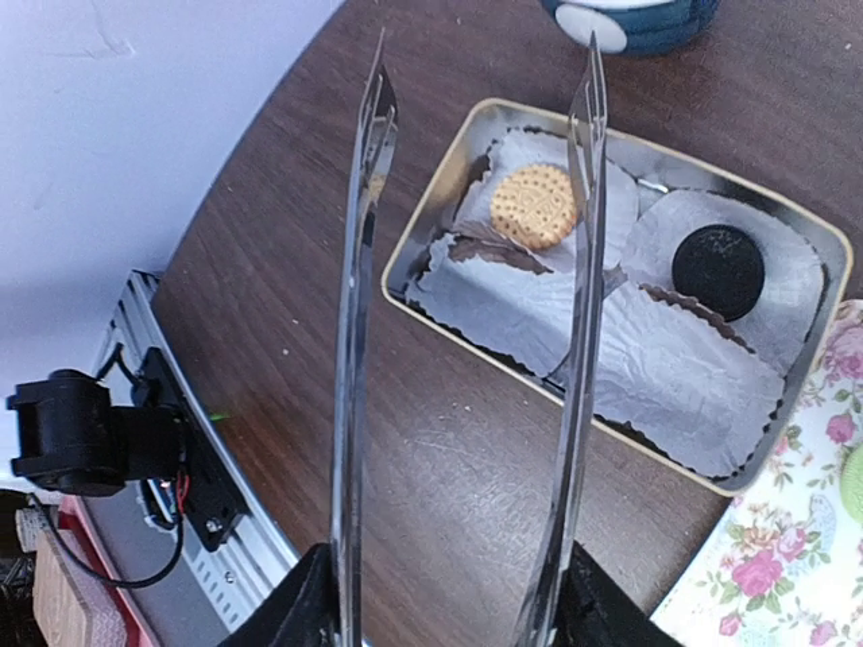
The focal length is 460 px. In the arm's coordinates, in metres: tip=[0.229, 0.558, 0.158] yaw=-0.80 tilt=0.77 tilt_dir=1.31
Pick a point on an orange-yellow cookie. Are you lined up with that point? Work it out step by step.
Orange-yellow cookie: pixel (531, 202)
Going straight down, the gripper lands at: (572, 483)
Gap right in the image ≈ -0.006 m
Gap up in the image ≈ 0.143 m
Image right, in the arm's axes = (cos(yaw), sin(yaw)) = (cos(-0.80), sin(-0.80)) = (0.697, -0.717)
Image up, in the arm's axes = (-sin(yaw), cos(yaw)) = (0.717, 0.697)
Move = gap right * image right + gap up * image up = -0.006 * (0.697, -0.717) + 0.143 * (0.717, 0.697) = (0.098, 0.104) m
Target = tip + move = (0.229, 0.558) + (0.098, 0.104) = (0.327, 0.662) m
Length of the move = sqrt(0.098^2 + 0.104^2) = 0.143 m
Lined up (within 0.02 m)? 0.143 >= 0.02, so no
